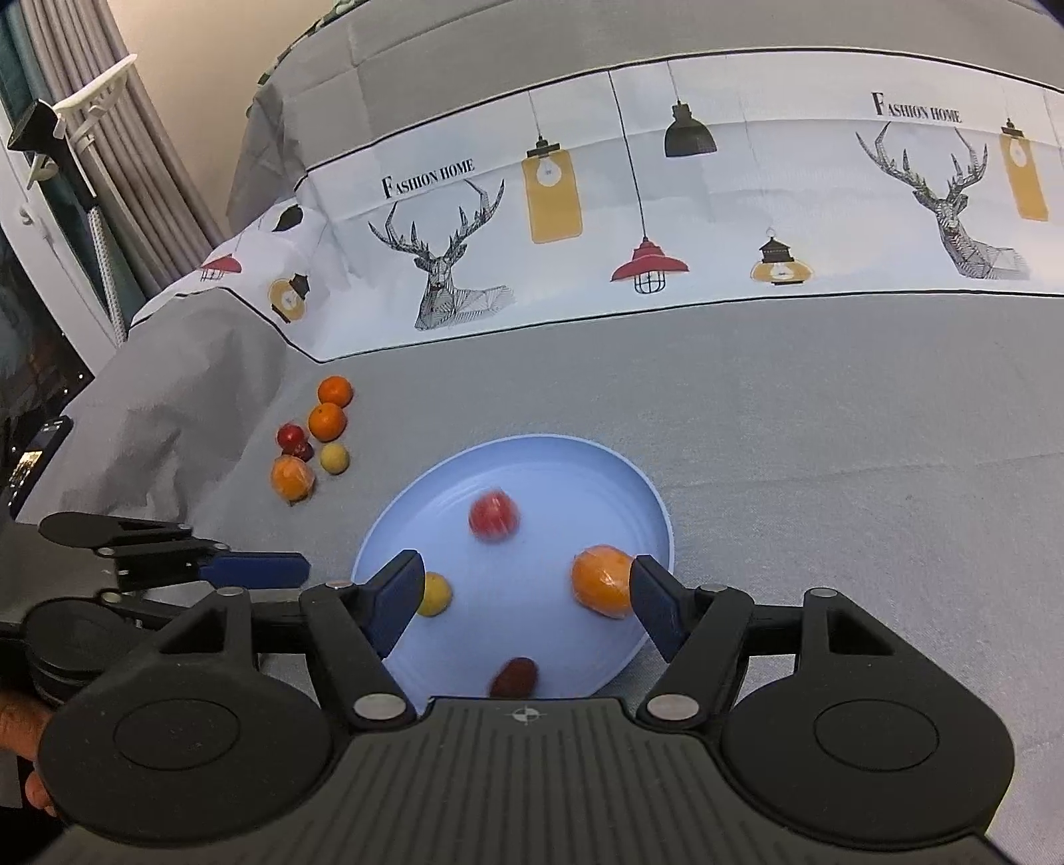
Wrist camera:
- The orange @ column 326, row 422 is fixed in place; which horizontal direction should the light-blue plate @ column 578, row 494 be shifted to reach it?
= left
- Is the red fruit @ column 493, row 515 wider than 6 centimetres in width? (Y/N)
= N.
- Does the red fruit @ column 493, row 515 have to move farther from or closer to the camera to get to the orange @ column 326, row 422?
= farther
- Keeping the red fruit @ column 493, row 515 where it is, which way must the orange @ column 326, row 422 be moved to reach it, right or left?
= right
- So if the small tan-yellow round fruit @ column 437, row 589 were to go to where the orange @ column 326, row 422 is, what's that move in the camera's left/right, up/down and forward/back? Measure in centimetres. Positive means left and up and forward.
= [+13.9, +10.7, +16.9]
